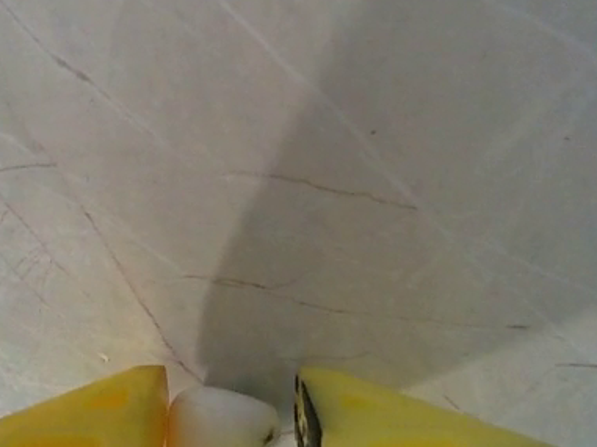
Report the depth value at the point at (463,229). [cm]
Looks like 8.3 centimetres.

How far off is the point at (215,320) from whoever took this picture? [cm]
Somewhere near 9.1 centimetres.

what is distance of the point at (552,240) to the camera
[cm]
It's roughly 8.4 centimetres from the lens.

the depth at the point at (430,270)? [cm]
8.6 centimetres or so.

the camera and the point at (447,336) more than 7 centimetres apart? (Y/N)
Y

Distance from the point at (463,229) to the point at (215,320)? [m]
Around 0.037 metres, point to point.

